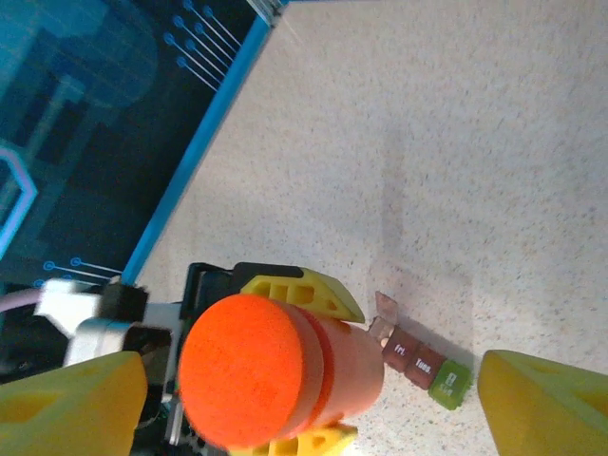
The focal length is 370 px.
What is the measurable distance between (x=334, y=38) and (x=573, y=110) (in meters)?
0.389

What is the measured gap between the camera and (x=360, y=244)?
48.0 cm

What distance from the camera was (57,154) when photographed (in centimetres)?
61.2

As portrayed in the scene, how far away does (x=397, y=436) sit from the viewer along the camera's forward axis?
1.261 ft

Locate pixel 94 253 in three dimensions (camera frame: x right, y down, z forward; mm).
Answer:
(-407, 41, 712)

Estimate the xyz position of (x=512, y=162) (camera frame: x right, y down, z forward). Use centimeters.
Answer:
(23.0, -7.6, 40.9)

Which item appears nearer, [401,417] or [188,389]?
[188,389]

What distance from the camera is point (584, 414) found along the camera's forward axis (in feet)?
0.202

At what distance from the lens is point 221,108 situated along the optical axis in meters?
0.759

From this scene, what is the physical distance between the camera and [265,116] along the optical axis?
26.04 inches

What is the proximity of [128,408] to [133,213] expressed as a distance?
72.9 centimetres

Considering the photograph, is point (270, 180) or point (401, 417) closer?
point (401, 417)

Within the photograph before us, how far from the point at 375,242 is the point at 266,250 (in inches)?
6.88

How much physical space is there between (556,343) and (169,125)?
71.4 centimetres

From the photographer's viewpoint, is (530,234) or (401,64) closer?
(530,234)

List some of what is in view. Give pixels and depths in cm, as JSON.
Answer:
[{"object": "containers", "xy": [424, 362], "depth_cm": 37.2}, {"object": "cap", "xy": [248, 380], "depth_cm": 12.1}]

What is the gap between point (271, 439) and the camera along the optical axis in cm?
11.5

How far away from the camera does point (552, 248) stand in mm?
363
